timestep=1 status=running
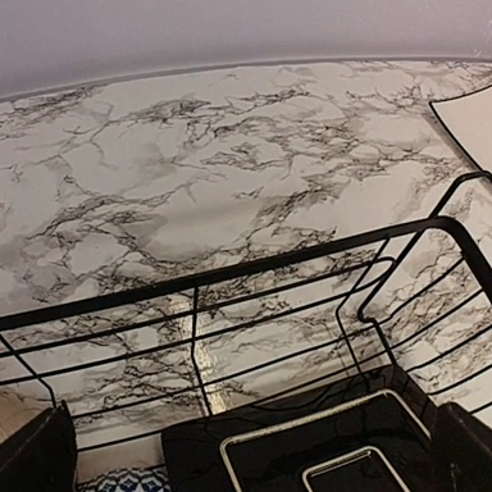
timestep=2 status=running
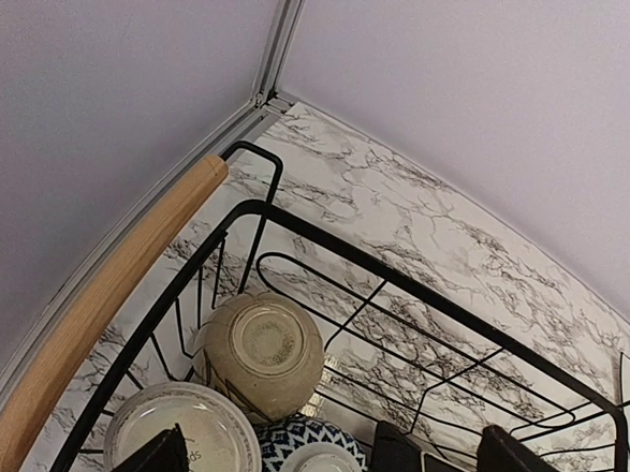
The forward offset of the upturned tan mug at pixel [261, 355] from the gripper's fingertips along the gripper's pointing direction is 0.145 m.
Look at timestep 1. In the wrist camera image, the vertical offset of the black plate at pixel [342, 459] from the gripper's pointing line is 0.165 m down.
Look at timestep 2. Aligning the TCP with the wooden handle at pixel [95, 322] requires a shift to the left.
